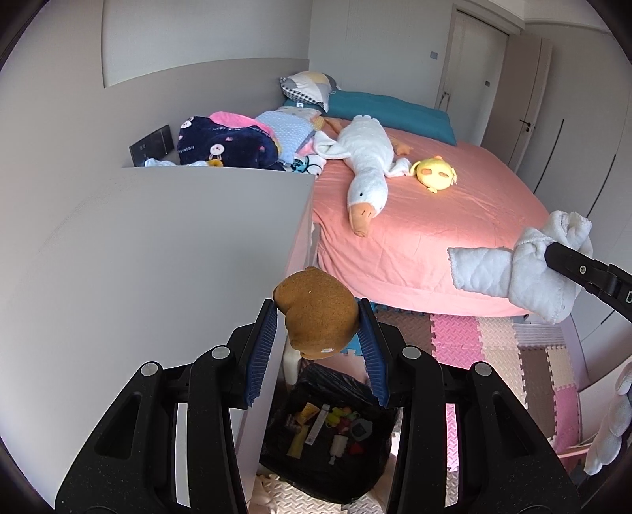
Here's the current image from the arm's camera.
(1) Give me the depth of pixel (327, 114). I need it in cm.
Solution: 158.5 cm
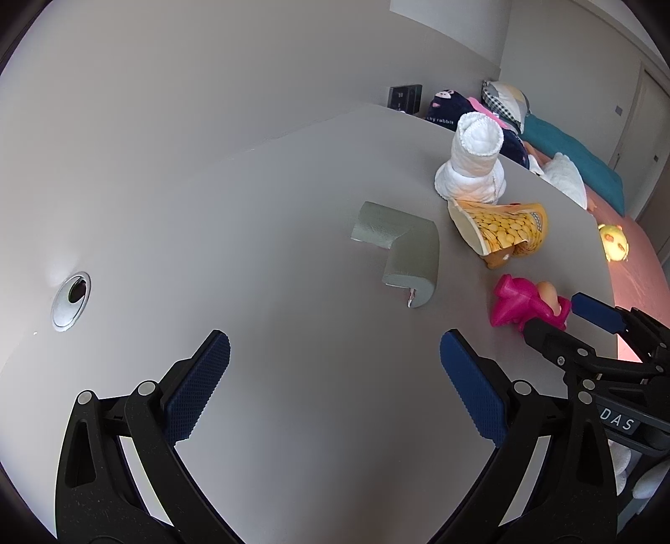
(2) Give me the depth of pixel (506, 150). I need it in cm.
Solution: 46.8 cm
